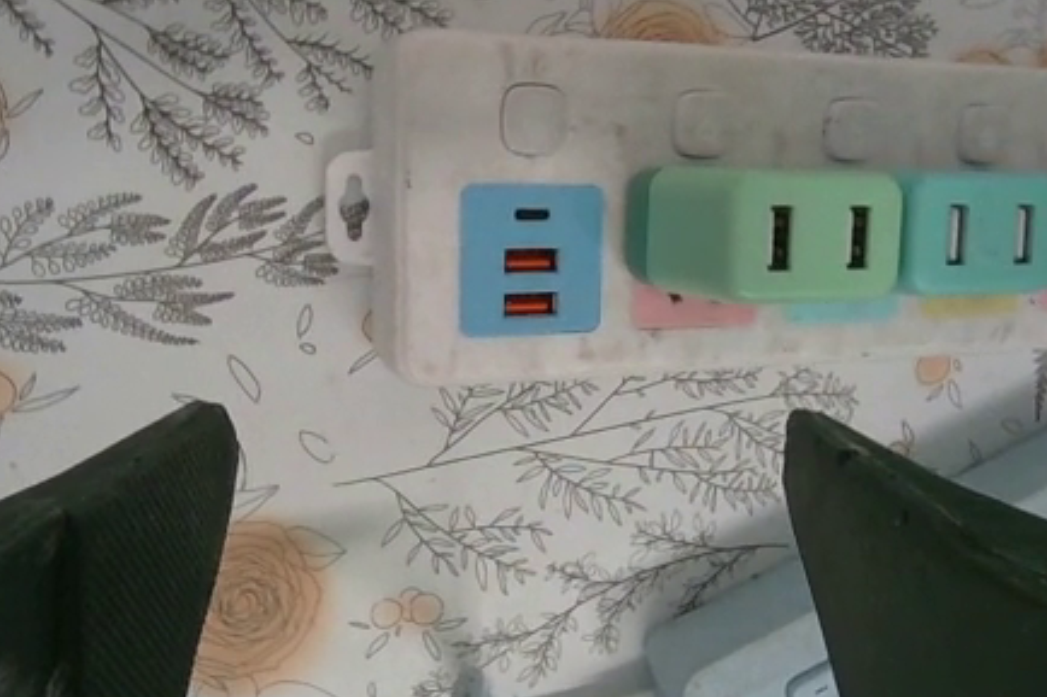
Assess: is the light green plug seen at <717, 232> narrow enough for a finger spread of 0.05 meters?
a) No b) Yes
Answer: b
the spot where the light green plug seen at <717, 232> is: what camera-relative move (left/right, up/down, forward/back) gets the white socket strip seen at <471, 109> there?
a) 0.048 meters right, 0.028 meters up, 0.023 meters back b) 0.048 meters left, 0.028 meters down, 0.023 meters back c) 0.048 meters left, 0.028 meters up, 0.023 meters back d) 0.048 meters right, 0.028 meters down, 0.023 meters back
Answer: d
